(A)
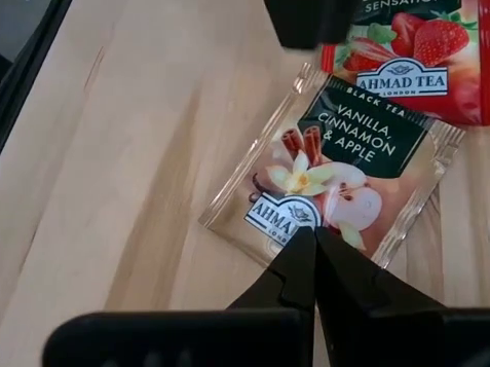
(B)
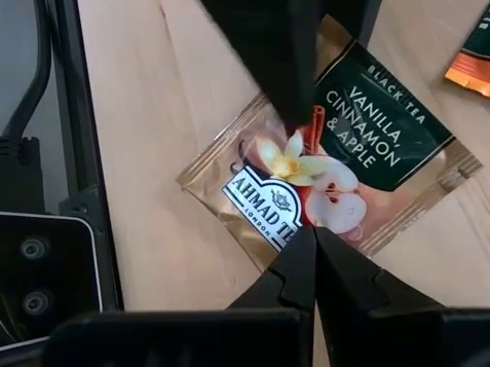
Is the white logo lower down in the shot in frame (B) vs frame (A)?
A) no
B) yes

B

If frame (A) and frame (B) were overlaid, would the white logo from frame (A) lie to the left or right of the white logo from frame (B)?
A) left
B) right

B

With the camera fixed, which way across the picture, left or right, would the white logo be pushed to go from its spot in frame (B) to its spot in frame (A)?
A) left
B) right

B

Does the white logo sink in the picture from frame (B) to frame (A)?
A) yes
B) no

B

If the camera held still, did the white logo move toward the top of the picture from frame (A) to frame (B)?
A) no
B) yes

A

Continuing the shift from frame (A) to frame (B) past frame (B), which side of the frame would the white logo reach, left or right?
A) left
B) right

A

